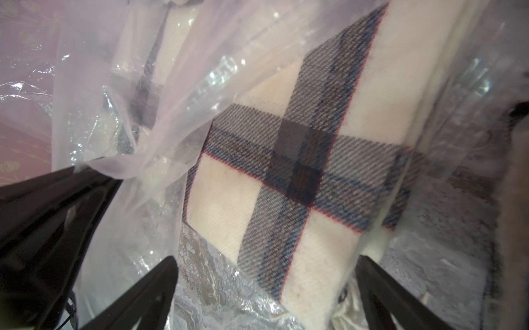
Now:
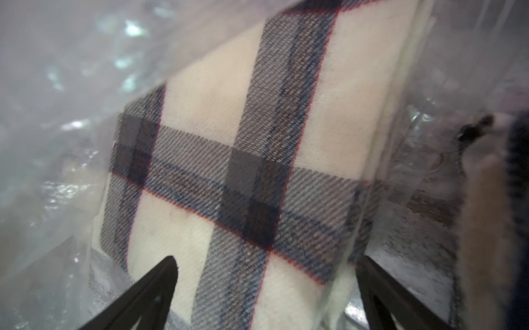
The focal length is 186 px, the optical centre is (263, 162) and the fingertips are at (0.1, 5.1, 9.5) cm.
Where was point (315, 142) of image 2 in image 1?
[361, 113]
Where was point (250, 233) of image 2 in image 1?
[293, 191]
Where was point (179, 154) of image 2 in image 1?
[235, 124]
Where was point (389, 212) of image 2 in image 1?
[428, 186]
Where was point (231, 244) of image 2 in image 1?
[275, 200]
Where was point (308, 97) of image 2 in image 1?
[356, 73]
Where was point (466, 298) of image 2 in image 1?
[504, 265]
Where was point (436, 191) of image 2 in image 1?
[480, 168]
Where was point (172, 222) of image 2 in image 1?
[226, 180]
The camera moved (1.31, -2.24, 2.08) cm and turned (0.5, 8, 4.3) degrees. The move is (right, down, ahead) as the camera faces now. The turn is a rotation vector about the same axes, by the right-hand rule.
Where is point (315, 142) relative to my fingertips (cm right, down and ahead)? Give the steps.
Match in image 1: (361, 113)
Lens distortion: small
Without the rotation = (361, 113) rotated by (-0.5, -8, -4.3) degrees = (326, 112)
Parallax in y = 112 − 142 = -30 px
Pixels from centre = 112 − 162 = -50 px
Depth = (focal length × move down − pixels from centre × move ahead) / parallax = (186 × (-2.24) − (-50) × 2.08) / (-30) = (-416.64 − (-104)) / (-30) = -312.64 / (-30) = 10.4 cm
Right of the camera = (x − centre x) × depth / focal length = (315 − 263) × 10.4 / 186 = 2.9 cm
Down from the camera = (y − centre y) × depth / focal length = (142 − 162) × 10.4 / 186 = -1.1 cm
Offset = (right, down, depth) − fingertips = (2.9, -1.1, 10.4) − (0.1, 5.1, 9.5) = (2.8, -6.2, 0.9) cm
Between the fingers? no
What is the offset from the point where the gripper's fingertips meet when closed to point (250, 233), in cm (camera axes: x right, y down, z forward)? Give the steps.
Match in image 1: (293, 191)
Lens distortion: small
Without the rotation = (293, 191) rotated by (-0.5, -8, -4.3) degrees = (269, 191)
Parallax in y = 191 − 233 = -42 px
Pixels from centre = 191 − 162 = 29 px
Depth = (focal length × move down − pixels from centre × move ahead) / parallax = (186 × (-2.24) − 29 × 2.08) / (-42) = (-416.64 − 60.32) / (-42) = -476.96 / (-42) = 11.4 cm
Right of the camera ≈ -0.8 cm
Down from the camera ≈ 4.1 cm
Offset = (right, down, depth) − fingertips = (-0.8, 4.1, 11.4) − (0.1, 5.1, 9.5) = (-0.9, -1.0, 1.9) cm
Between the fingers? no
